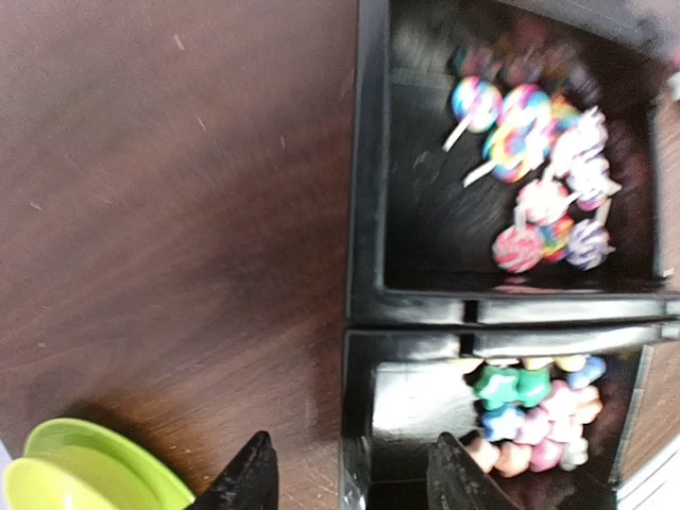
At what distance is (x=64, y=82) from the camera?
15.6 centimetres

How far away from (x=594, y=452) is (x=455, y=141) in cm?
19.5

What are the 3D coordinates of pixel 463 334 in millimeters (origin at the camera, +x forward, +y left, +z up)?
(96, -32, -19)

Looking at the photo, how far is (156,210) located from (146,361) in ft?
0.268

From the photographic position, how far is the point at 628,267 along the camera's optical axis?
0.499 ft

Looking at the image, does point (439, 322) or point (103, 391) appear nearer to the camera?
point (439, 322)

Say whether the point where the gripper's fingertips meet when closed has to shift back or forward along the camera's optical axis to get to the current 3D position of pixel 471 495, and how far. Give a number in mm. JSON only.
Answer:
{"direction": "back", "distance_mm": 32}

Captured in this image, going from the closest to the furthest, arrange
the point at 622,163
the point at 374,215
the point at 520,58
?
1. the point at 374,215
2. the point at 520,58
3. the point at 622,163

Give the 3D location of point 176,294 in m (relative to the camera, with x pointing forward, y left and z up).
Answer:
(0.168, 0.088, -0.015)

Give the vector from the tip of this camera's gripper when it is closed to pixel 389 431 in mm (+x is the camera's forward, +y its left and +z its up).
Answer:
(80, -20, -34)

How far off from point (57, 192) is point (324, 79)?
16.8 centimetres

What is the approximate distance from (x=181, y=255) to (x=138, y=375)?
74mm

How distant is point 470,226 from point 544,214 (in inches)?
1.66

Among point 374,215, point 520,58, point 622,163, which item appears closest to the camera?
point 374,215

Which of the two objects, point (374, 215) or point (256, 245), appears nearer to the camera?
point (374, 215)

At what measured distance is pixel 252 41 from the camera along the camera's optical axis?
0.533 ft

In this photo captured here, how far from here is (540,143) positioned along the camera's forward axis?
16.3 centimetres

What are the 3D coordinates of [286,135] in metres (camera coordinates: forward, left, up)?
(0.167, 0.031, 0.064)

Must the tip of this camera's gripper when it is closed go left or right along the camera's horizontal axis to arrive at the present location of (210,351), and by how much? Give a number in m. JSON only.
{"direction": "left", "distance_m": 0.072}

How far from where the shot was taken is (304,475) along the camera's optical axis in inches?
6.98

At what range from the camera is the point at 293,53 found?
0.539ft

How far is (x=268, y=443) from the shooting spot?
0.090 metres

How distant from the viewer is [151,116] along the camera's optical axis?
6.37 inches

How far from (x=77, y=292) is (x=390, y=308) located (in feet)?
0.595

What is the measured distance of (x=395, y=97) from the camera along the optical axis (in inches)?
6.42

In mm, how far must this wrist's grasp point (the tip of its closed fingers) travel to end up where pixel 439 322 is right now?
44

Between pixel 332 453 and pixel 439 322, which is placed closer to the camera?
pixel 439 322
